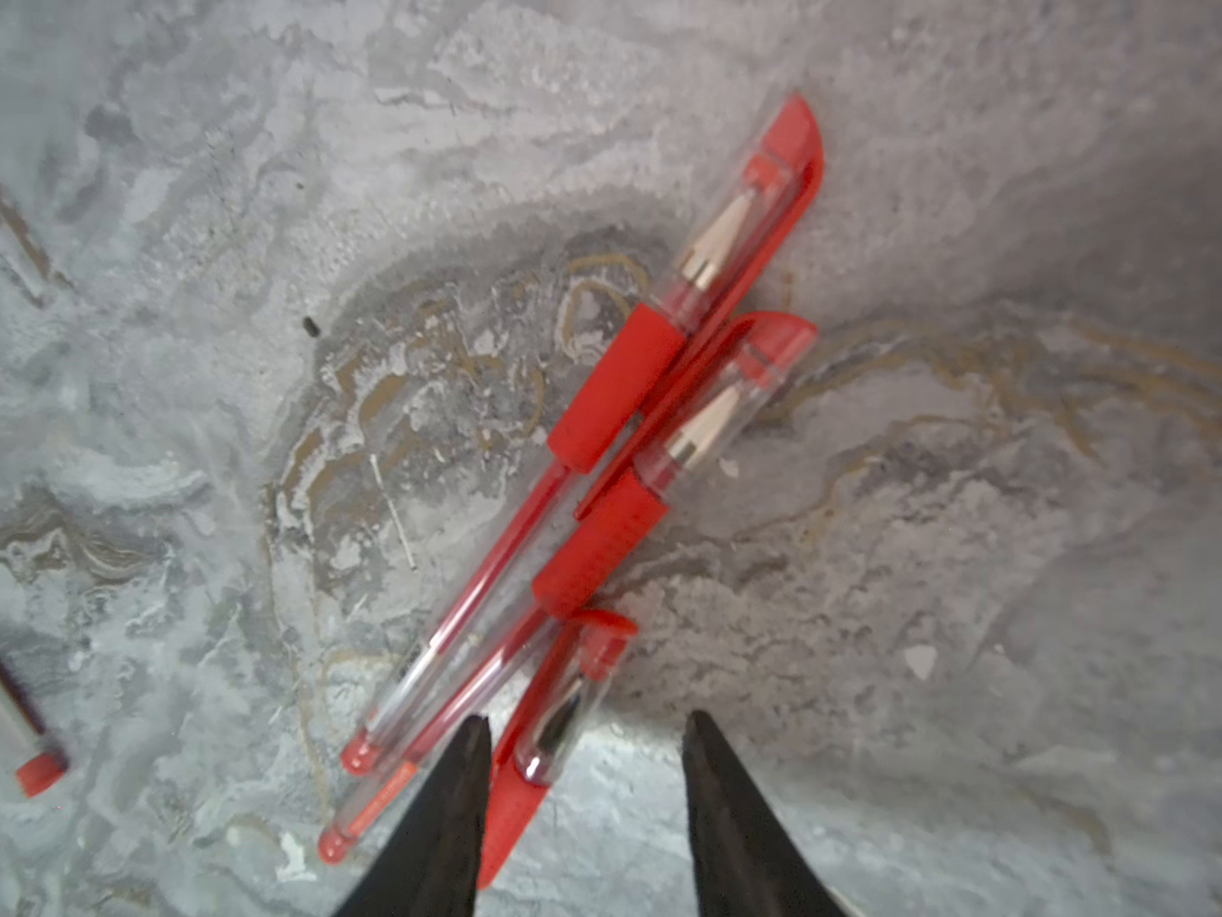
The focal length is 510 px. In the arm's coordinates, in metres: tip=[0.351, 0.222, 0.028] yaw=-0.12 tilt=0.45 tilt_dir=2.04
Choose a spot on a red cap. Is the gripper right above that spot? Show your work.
Red cap: pixel (42, 772)
Spot straight below the gripper: (588, 717)
Gap right in the image ≈ -0.158 m
Gap up in the image ≈ -0.039 m
Image right, in the arm's axes = (cos(yaw), sin(yaw)) = (cos(-0.12), sin(-0.12)) = (0.993, -0.120)
Image up, in the arm's axes = (-sin(yaw), cos(yaw)) = (0.120, 0.993)
Move = gap right × image right + gap up × image up = -0.158 × (0.993, -0.120) + (-0.039) × (0.120, 0.993) = (-0.162, -0.020) m
Target = tip + move = (0.351, 0.222) + (-0.162, -0.020) = (0.189, 0.202) m
Distance to move = √((-0.162)² + (-0.020)²) = 0.163 m
Lined up (within 0.02 m)? 0.163 ≥ 0.02, so no
